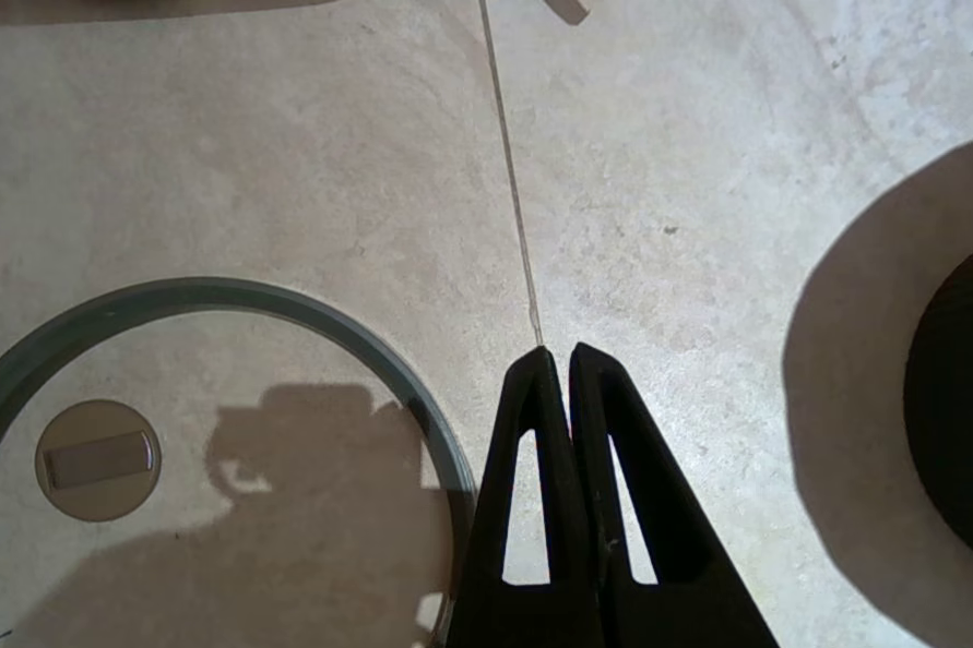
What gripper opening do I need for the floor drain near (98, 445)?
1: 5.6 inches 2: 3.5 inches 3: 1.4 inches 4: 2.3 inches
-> 4
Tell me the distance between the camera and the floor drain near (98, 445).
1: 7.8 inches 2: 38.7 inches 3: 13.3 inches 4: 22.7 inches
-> 3
